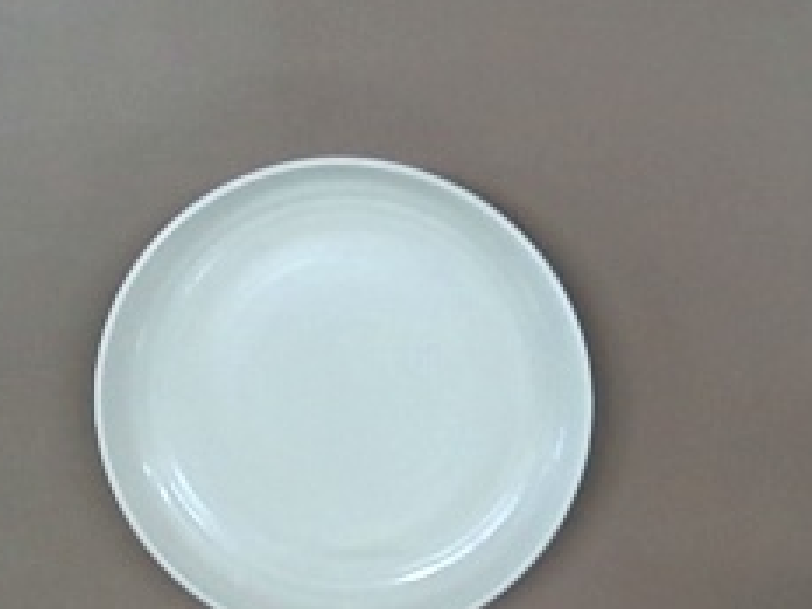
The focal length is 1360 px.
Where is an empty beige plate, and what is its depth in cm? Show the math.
Location: (344, 400)
Edges: (92, 402), (593, 402)
Size in pixels = 593 - 92 = 501 px
True size ≈ 20.1 cm
Depth = focal length * true size / size in pixels = 1360 * 20.1 / 501 = 54.6 cm
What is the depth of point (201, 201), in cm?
52.7
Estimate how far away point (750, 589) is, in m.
0.57
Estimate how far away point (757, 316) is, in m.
0.55
